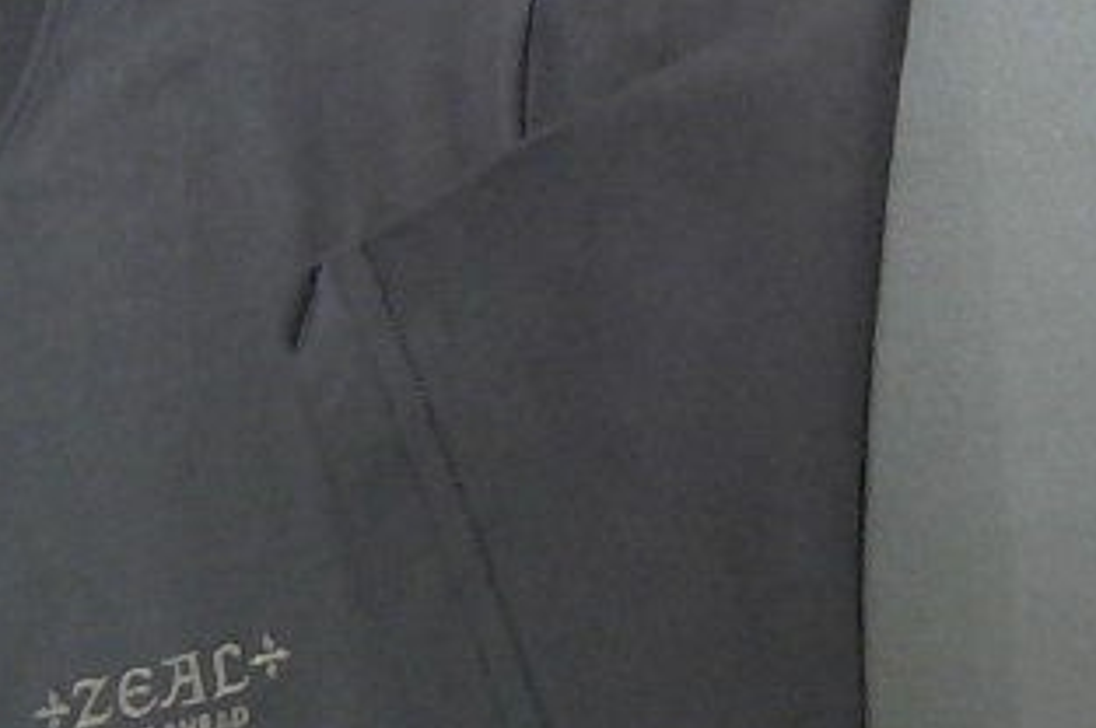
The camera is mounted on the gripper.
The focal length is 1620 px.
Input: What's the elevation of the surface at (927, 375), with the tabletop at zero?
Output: approximately 0.0 centimeters
